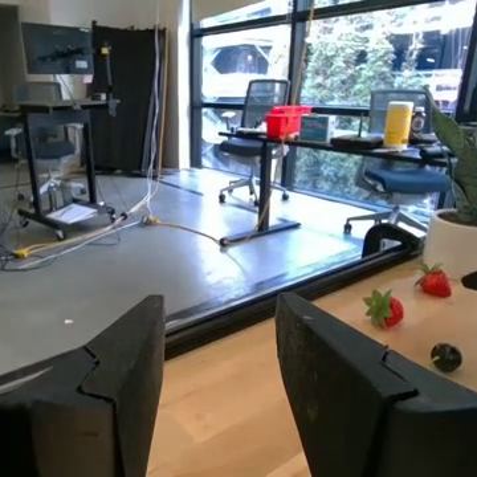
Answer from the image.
Suppose the planner flips the frame vertically. Which side, left or right, holds the small strawberry at (384, 305)?
Right
If this image is rotated 90 degrees counterclockwise, would the small strawberry at (384, 305) end up above or below the gripper?
Above
